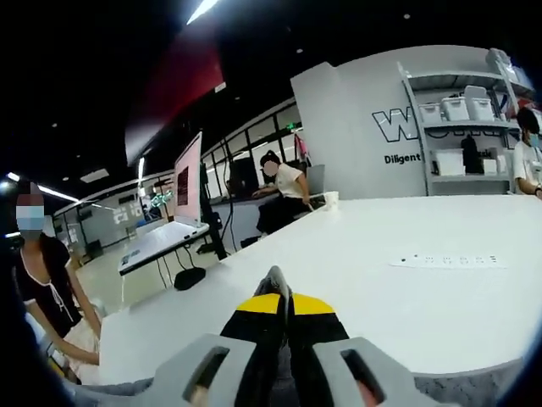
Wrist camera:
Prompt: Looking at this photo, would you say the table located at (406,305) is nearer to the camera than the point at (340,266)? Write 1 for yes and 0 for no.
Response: 1

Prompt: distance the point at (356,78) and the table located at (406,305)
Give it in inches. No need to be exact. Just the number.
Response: 112

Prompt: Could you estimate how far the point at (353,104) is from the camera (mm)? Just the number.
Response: 2075

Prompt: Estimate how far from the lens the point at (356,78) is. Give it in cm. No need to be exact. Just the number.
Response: 190

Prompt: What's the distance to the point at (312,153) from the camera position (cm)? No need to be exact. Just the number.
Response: 267

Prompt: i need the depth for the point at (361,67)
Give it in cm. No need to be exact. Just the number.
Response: 177

